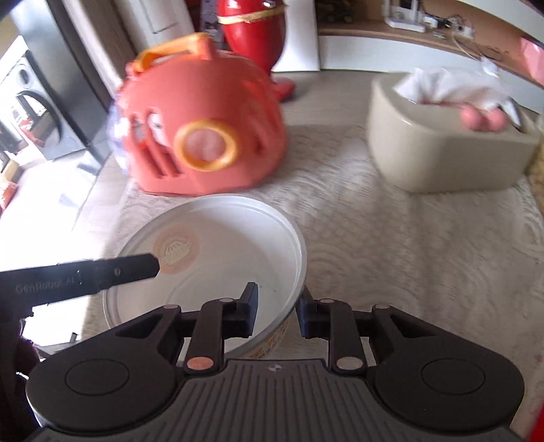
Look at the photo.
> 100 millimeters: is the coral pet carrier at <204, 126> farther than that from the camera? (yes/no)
yes
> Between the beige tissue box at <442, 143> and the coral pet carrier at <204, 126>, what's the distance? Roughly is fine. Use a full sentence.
The estimated distance from the coral pet carrier at <204, 126> to the beige tissue box at <442, 143> is 23 centimeters.
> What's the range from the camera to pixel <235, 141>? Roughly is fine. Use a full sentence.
In this image, the depth of pixel <235, 141> is roughly 24 centimeters.
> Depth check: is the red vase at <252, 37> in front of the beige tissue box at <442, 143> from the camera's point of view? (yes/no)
no
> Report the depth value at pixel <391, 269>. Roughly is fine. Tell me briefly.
The z-distance from the camera to pixel <391, 269> is 22 centimeters.
